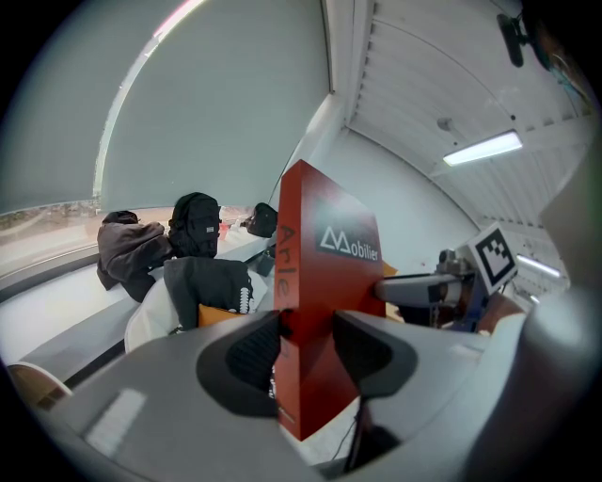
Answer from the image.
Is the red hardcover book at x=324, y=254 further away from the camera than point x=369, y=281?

No.

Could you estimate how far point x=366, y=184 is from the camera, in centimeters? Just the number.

260

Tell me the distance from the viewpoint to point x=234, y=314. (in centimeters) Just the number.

64

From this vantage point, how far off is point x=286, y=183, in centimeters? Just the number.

12

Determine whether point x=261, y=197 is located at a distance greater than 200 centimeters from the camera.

No.

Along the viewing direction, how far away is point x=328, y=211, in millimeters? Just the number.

122

